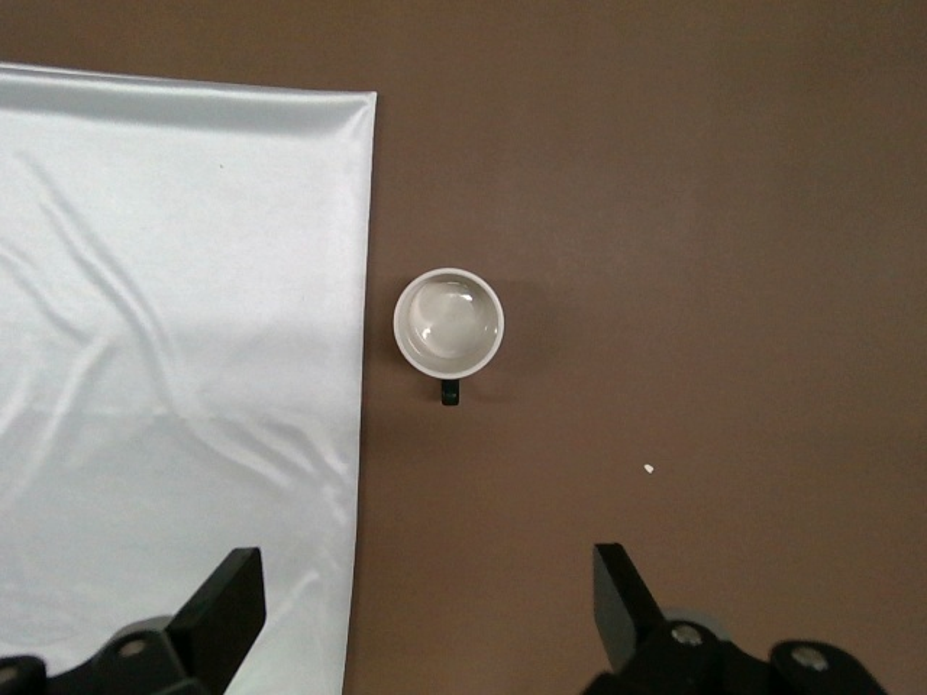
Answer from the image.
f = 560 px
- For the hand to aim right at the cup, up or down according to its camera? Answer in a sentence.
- Nudge it up.
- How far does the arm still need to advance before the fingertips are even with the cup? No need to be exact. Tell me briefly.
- Approx. 16 inches.
